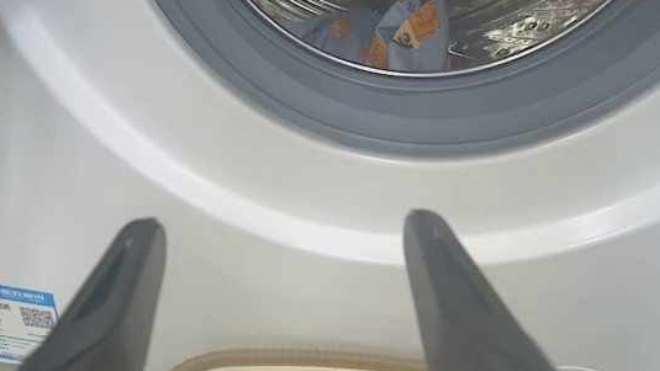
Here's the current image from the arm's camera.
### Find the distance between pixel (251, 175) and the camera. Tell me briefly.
365mm.

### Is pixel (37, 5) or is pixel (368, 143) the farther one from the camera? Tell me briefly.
Pixel (368, 143) is farther.

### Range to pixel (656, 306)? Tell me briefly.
Its depth is about 407mm.

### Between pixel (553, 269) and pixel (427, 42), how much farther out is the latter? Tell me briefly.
121mm behind.

